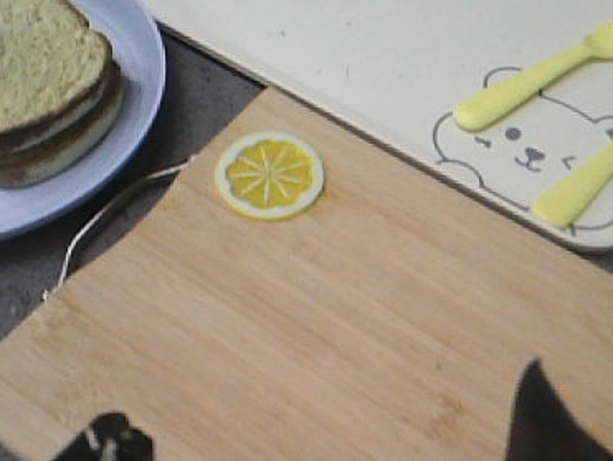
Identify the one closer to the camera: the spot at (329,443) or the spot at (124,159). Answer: the spot at (329,443)
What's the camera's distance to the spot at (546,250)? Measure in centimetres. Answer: 41.6 centimetres
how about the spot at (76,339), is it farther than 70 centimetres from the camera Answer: nope
